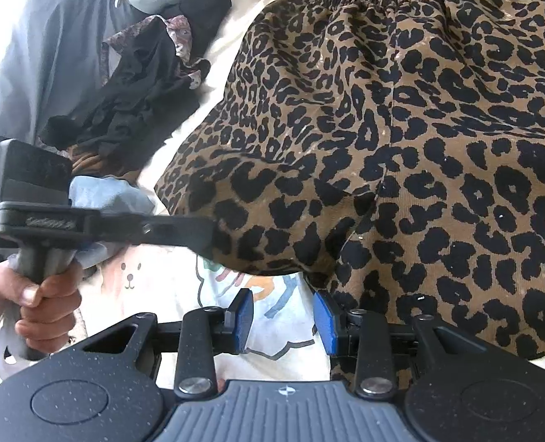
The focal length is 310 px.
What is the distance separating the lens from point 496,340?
0.127m

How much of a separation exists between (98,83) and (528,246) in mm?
810

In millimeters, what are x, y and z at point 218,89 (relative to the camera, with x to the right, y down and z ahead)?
(-85, -202, 444)

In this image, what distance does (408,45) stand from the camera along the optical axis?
0.213 meters

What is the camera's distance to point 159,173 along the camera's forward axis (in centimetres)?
44.7

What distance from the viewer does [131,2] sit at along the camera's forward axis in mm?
502

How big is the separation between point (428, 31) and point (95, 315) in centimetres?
59.3

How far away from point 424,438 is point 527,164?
16.7cm

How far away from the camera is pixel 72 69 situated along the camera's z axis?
550 millimetres

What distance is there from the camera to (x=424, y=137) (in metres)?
0.181

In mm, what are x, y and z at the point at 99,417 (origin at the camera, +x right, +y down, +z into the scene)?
(-33, 36, 42)

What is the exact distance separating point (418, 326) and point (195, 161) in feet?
1.141

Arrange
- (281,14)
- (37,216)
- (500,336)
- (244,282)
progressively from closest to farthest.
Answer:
(500,336) → (37,216) → (244,282) → (281,14)

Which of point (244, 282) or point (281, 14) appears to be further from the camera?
point (281, 14)

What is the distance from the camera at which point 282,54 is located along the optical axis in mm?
325

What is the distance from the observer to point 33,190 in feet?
0.661

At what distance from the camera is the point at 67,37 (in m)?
0.508

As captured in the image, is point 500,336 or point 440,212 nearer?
point 500,336

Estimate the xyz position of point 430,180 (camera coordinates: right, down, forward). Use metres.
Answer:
(0.099, -0.026, 0.176)

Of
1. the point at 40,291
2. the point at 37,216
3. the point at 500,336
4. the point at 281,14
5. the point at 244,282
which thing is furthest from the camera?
the point at 281,14

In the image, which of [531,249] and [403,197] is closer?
[531,249]

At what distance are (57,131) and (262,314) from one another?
1.701 ft

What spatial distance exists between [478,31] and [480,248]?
0.202m
